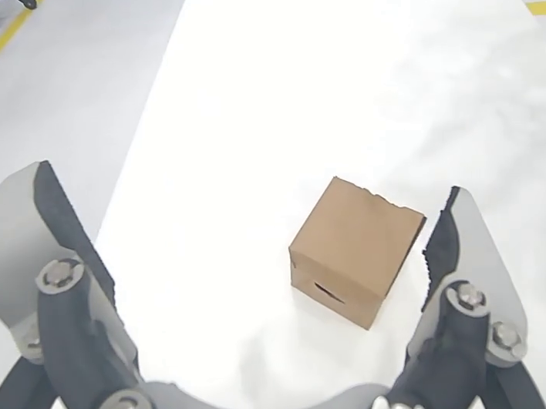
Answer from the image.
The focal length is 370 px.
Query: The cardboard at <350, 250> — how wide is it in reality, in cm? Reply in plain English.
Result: The span of the cardboard at <350, 250> from edge to edge is 7.7 cm.
